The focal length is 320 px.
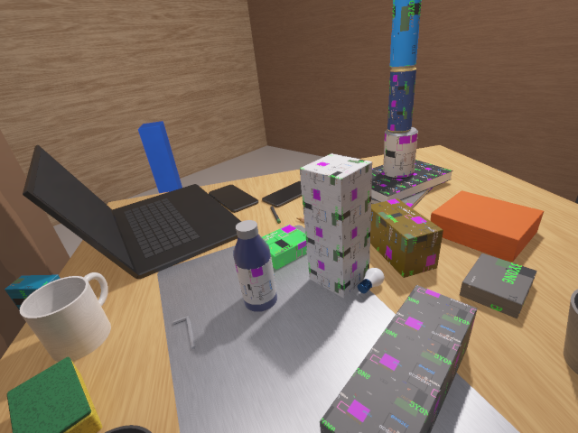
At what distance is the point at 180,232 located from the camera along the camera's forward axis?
69.4 cm

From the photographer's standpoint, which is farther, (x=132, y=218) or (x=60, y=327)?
(x=132, y=218)

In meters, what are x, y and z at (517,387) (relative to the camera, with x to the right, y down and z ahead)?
(0.249, 0.187, 0.346)

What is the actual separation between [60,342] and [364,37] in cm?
280.4

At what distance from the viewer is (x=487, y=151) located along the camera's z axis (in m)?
2.25

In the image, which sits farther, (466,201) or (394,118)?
(394,118)

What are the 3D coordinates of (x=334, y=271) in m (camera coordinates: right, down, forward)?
(0.069, 0.082, 0.476)

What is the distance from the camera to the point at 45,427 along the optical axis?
323mm

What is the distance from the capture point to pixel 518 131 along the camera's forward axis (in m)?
2.08

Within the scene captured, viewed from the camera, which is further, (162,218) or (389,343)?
(162,218)

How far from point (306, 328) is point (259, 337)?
0.218ft

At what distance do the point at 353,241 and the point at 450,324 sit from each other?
162mm

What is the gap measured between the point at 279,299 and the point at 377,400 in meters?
0.24

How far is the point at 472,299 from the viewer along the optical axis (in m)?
0.46

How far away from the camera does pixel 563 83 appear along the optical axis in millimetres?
1834

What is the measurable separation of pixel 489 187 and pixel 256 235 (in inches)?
24.59

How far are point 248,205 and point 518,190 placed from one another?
633mm

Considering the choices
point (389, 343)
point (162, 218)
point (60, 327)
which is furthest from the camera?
point (162, 218)

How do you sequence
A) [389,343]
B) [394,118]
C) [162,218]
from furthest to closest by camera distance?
1. [162,218]
2. [394,118]
3. [389,343]

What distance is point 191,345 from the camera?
17.19 inches

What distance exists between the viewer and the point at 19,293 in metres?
0.48

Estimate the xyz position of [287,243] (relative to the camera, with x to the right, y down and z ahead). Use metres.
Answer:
(-0.002, 0.049, 0.583)

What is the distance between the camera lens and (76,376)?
37.2 centimetres
